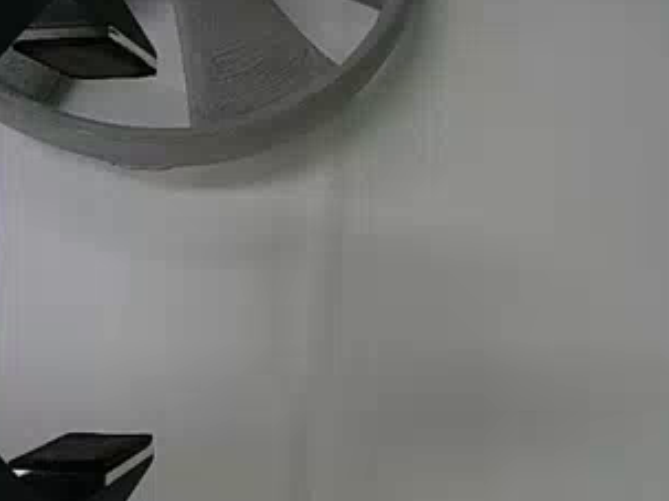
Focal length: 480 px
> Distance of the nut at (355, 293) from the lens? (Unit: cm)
Not visible
> how far away is the spot at (570, 279) from the camera in this shot
(Unit: cm)
Roughly 31.6 cm
> The spot at (34, 118) is how far from the camera? (Unit: cm)
Roughly 24.1 cm
> please estimate depth for the wheel at (250, 87)
(Unit: cm)
Roughly 27.7 cm
